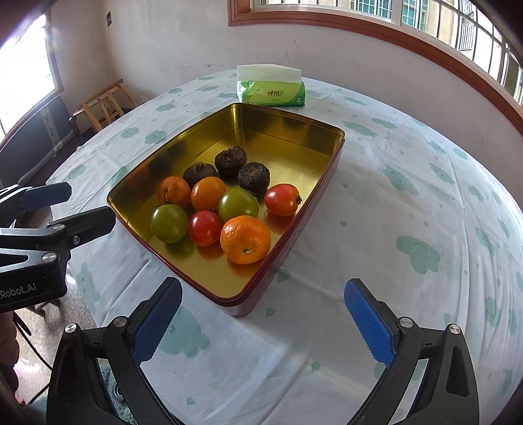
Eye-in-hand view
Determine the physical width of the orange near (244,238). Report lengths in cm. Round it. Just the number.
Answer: 4
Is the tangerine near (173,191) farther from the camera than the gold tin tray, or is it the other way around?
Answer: gold tin tray
